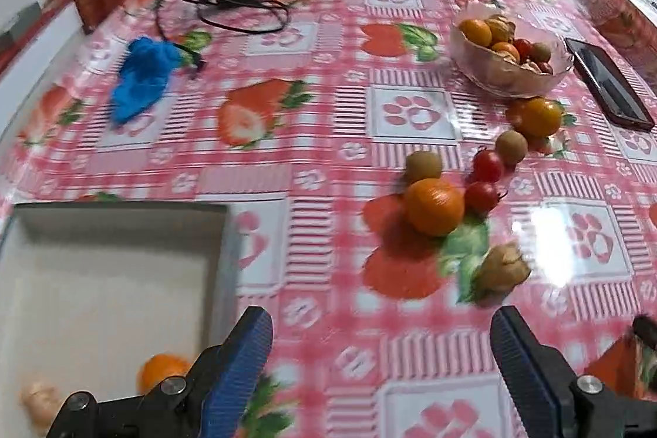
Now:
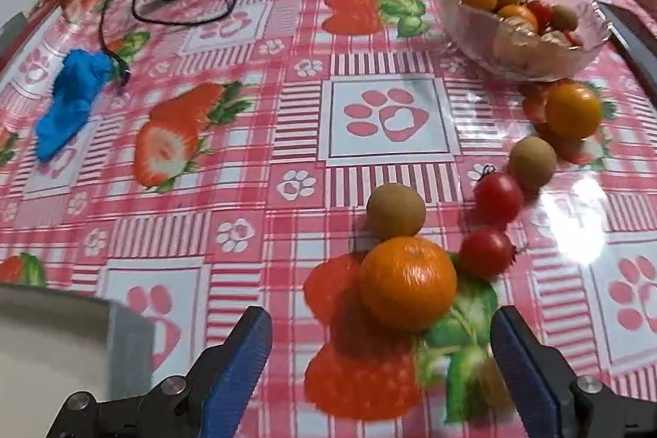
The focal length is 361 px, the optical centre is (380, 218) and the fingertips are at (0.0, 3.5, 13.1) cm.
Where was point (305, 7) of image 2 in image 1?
[345, 30]
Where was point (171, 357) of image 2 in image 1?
[258, 259]
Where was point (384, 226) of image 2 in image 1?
[417, 174]
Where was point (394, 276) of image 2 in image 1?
[428, 196]
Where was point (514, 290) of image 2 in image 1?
[499, 224]
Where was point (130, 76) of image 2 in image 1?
[203, 65]
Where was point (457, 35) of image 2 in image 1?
[461, 62]
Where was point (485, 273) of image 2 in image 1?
[480, 209]
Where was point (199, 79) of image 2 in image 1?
[267, 75]
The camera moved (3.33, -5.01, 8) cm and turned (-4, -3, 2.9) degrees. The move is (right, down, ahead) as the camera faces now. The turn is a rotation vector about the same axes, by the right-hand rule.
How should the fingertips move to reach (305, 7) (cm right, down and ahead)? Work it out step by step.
Match in image 1: (345, 30)
Lens distortion: too large to triangulate
Estimated depth ≈ 26.3 cm
Right of the camera ≈ -6.4 cm
Down from the camera ≈ -17.9 cm
Offset = (right, down, depth) − fingertips = (-6.4, -17.9, 26.3) − (0.0, 3.5, 13.1) = (-6.4, -21.4, 13.2) cm
Between the fingers? no
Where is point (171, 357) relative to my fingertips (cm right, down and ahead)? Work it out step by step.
Match in image 1: (258, 259)
Lens distortion: too large to triangulate
Estimated depth ≈ 13.7 cm
Right of the camera ≈ -9.6 cm
Down from the camera ≈ 6.4 cm
Offset = (right, down, depth) − fingertips = (-9.6, 6.4, 13.7) − (0.0, 3.5, 13.1) = (-9.6, 2.9, 0.6) cm
Between the fingers? no
